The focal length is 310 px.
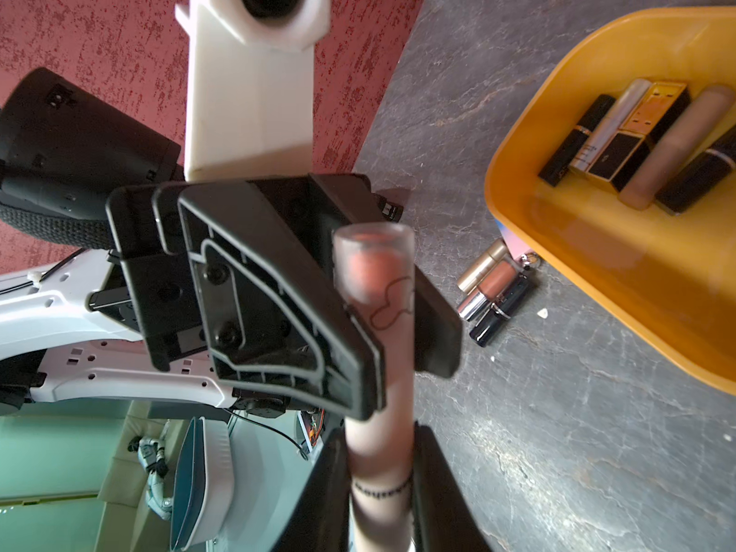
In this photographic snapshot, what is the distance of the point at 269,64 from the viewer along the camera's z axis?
10.5cm

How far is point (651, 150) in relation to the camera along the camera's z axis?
0.731ft

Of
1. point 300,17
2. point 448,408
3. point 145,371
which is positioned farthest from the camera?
point 145,371

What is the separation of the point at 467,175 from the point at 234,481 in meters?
0.789

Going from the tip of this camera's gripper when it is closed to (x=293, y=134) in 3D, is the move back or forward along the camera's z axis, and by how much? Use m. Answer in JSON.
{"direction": "forward", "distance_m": 0.022}

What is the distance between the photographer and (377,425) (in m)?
0.076

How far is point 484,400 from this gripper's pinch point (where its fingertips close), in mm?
243

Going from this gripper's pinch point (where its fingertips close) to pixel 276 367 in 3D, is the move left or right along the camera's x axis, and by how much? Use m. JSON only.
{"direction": "left", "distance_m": 0.029}

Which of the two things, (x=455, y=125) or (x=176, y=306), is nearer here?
(x=176, y=306)

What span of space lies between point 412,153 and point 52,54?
569mm

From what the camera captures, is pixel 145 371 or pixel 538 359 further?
pixel 145 371

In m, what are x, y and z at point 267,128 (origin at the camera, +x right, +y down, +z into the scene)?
(-0.036, -0.051, 0.114)

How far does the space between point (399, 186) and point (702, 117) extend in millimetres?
361

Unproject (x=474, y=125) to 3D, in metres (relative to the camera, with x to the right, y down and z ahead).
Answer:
(0.145, -0.190, 0.411)

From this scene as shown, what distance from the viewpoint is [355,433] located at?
0.259 ft

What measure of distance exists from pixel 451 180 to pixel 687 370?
320mm

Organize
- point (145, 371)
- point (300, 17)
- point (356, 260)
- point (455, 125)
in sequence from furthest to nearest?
point (455, 125), point (145, 371), point (300, 17), point (356, 260)

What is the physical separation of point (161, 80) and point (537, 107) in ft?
1.989

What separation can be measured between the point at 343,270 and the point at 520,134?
0.274m

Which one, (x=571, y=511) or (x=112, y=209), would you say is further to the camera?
(x=571, y=511)

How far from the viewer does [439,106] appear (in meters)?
0.485

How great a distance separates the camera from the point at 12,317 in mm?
230

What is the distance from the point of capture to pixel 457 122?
0.440 m

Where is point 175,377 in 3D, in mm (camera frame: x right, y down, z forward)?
(-225, 111, 374)

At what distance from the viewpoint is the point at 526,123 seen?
26.9 centimetres

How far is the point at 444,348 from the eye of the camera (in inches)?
3.04

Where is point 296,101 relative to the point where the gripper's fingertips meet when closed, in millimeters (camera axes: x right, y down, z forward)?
(-30, -109, 18)
